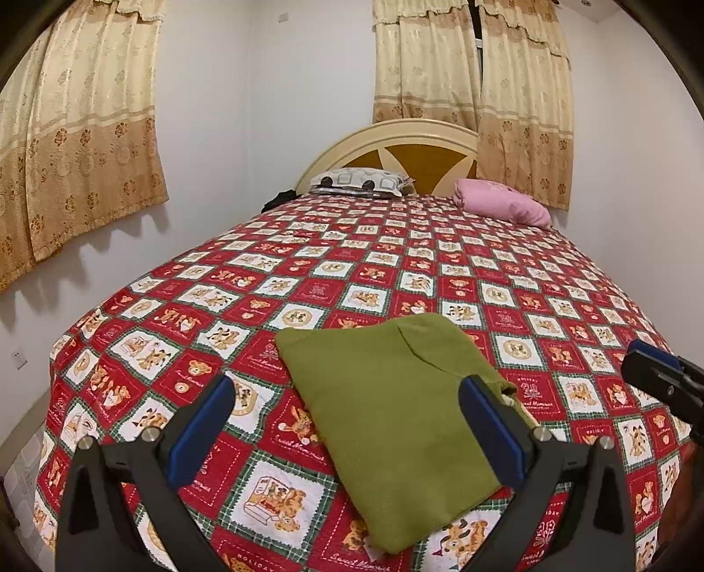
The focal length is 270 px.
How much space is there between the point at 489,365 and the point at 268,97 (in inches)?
92.35

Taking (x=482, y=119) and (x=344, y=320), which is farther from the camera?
(x=482, y=119)

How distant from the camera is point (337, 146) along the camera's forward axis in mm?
1718

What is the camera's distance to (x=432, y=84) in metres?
1.325

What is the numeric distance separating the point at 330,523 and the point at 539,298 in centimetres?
59.6

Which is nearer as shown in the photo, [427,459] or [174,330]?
[427,459]

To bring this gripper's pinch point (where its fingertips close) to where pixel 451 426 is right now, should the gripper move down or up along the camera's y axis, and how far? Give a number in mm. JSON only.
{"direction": "down", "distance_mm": 77}

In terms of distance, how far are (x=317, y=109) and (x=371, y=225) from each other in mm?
1386

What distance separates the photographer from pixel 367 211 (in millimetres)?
1181

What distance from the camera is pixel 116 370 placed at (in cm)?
29.0

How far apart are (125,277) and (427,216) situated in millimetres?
1610

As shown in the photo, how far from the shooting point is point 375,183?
1.437 m

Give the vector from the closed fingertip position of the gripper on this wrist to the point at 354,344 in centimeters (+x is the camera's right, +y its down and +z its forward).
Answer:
(1.4, 2.1, 20.6)

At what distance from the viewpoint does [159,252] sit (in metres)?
1.357

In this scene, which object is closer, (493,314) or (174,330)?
(174,330)

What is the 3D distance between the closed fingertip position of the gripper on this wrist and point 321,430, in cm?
13.8

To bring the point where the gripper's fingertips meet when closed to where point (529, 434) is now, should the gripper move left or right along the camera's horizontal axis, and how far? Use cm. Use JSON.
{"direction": "right", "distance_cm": 5.9}

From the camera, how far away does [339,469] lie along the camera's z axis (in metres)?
0.196

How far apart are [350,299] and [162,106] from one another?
1.684 metres

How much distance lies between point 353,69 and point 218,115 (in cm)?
103.8

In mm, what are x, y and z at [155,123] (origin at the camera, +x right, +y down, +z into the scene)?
(-1099, -1035, 1028)

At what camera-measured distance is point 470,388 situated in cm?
9.6

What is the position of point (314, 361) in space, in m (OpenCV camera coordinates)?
(-0.034, 0.070, 0.308)

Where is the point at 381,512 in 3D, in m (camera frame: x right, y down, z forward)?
(0.029, 0.160, 0.156)

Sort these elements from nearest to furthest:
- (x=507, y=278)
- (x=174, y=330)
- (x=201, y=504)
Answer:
(x=201, y=504) → (x=174, y=330) → (x=507, y=278)

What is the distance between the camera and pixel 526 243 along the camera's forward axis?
86.8 cm

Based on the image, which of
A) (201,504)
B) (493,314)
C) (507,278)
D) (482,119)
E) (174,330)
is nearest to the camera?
(201,504)
